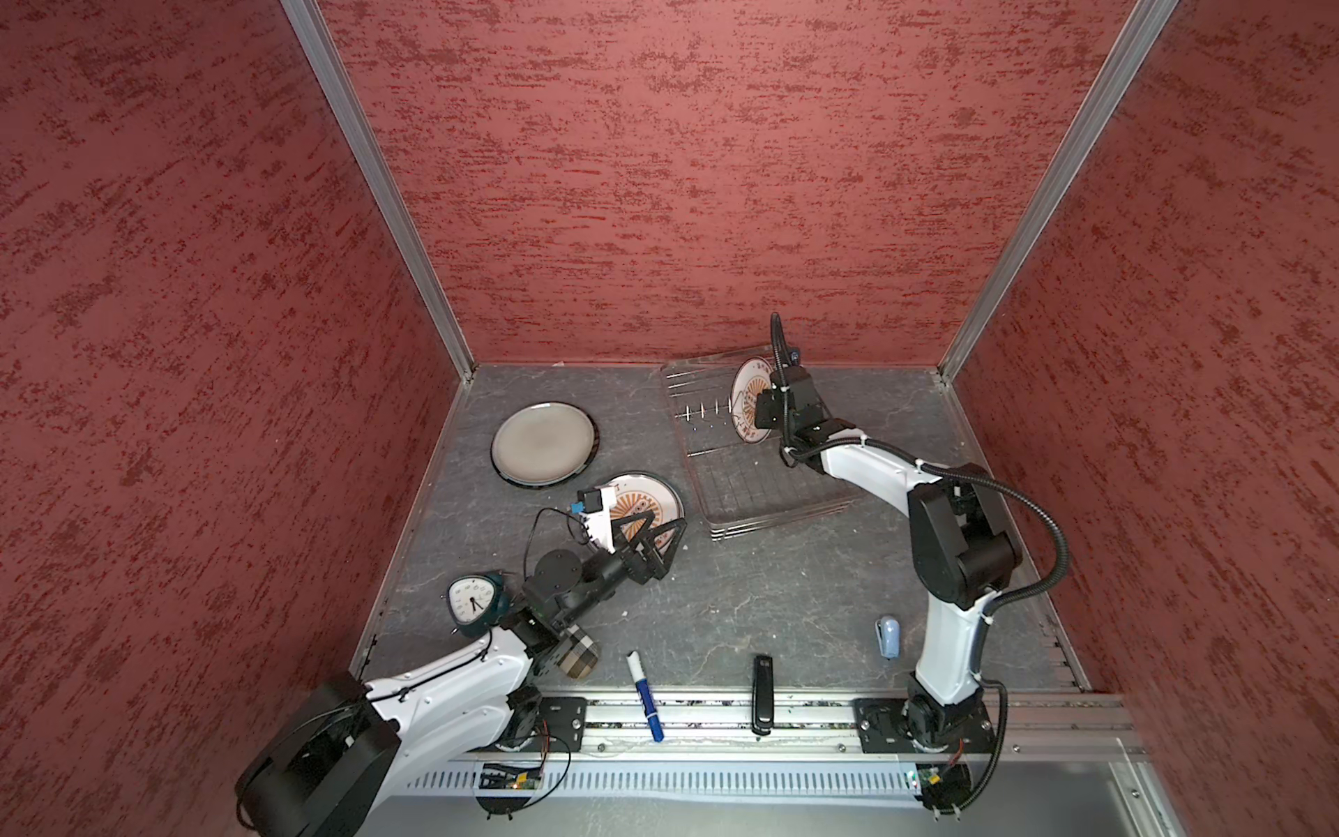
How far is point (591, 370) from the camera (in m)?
1.25
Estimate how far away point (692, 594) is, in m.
0.89
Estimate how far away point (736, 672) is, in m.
0.81
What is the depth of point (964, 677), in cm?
61.5
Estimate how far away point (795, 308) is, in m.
1.15
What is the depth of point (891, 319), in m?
1.18
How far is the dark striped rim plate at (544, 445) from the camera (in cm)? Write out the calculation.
Real size ≈ 22.3 cm
Endpoints: (490, 445), (599, 445)
Size in pixels = 599 − 490 = 109 px
Focal length ≈ 500 px
Distance = focal length × real size / size in pixels = 500 × 22.3 / 109 = 102.3 cm
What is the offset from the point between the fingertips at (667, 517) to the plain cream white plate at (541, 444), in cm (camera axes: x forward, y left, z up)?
28.5, 27.3, 9.4
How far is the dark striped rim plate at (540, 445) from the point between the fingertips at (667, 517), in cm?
40.6
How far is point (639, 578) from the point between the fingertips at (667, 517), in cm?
11.1
